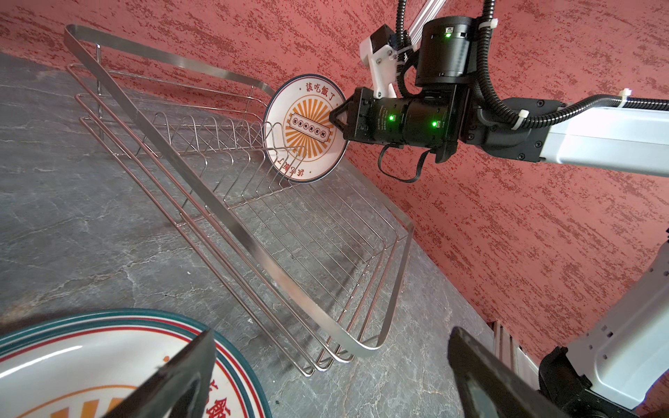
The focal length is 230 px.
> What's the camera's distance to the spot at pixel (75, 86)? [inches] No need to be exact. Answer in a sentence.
The range from the camera to the spot at pixel (75, 86) is 13 inches.
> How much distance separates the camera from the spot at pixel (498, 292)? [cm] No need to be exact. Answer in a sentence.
From where the picture was taken, the spot at pixel (498, 292) is about 65 centimeters away.
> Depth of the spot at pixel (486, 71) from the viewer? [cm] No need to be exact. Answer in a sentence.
From the lens, the spot at pixel (486, 71) is about 24 centimeters away.
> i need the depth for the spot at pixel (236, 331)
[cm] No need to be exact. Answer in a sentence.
The spot at pixel (236, 331) has a depth from the camera of 24 centimeters.
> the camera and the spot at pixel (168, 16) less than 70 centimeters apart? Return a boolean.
true
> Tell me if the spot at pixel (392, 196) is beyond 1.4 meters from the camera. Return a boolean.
false
